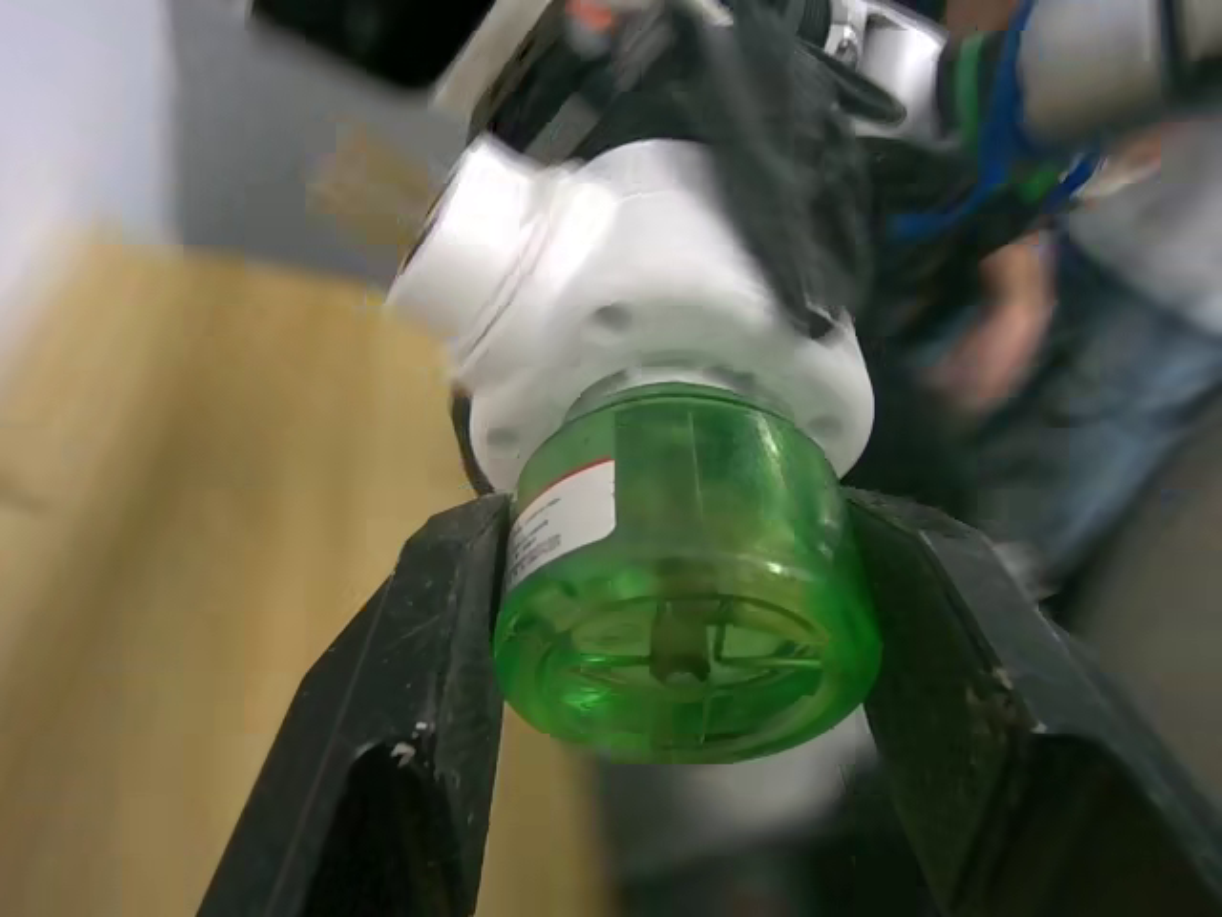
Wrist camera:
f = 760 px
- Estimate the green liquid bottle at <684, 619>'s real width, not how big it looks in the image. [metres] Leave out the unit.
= 0.037
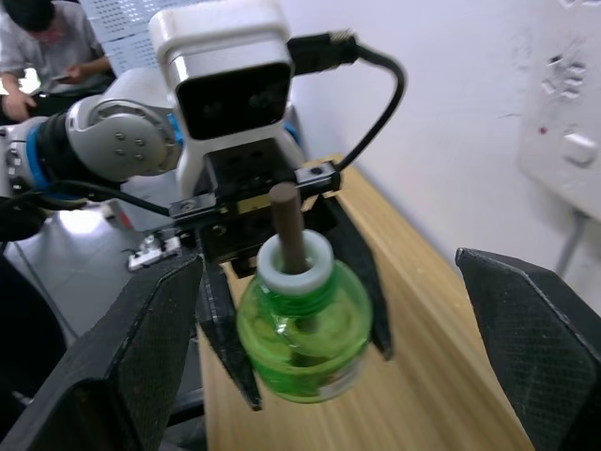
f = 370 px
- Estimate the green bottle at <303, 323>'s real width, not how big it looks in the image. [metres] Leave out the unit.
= 0.045
